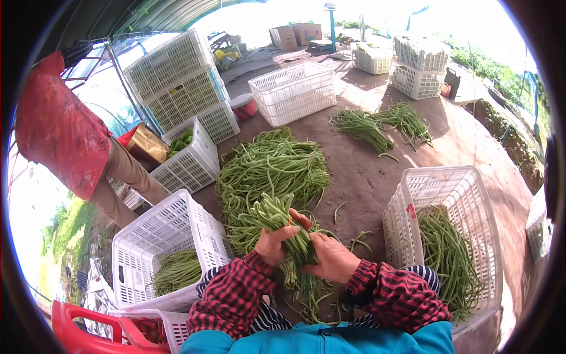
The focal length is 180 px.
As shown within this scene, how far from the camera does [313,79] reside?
3.828 feet

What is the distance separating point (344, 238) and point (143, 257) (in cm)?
113.7

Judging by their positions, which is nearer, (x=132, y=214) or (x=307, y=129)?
(x=132, y=214)

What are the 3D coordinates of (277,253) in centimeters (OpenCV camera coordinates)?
(-1.1, 14.0, 31.9)

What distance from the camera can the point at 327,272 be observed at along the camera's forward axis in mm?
284

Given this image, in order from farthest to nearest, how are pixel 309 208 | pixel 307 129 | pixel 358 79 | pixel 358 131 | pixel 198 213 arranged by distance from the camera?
pixel 358 79 > pixel 307 129 > pixel 358 131 > pixel 309 208 > pixel 198 213

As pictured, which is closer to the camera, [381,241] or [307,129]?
[381,241]

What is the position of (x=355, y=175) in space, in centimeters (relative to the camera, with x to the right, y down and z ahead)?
(39.2, -1.6, 92.3)

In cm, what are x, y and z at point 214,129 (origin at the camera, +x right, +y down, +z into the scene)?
(-50.3, -36.1, 123.7)

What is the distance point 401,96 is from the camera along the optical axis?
4.280 ft

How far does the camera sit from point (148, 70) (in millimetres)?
813

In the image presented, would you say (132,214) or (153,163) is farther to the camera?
(153,163)

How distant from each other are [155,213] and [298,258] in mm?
733

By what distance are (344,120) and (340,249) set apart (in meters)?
1.069

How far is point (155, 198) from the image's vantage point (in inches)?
33.99

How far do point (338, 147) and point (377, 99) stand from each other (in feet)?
2.335

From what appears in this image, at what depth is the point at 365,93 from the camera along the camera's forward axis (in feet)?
4.607

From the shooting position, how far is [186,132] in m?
1.082

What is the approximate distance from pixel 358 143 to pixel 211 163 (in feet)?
3.109

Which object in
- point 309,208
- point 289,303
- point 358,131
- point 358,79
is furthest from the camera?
point 358,79

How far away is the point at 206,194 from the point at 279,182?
0.611 m

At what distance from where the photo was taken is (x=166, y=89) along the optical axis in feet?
3.165

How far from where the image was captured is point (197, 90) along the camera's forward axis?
1.088 m
